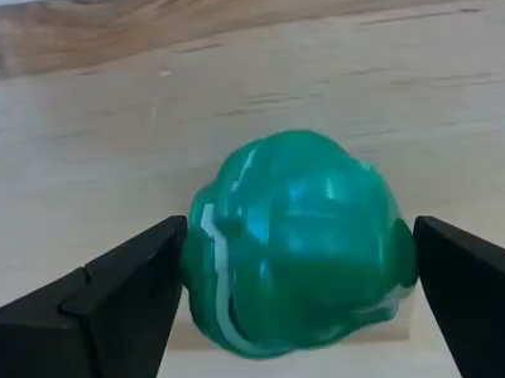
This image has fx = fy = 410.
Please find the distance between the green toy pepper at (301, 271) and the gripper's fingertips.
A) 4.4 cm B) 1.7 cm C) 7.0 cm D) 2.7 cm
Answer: D)
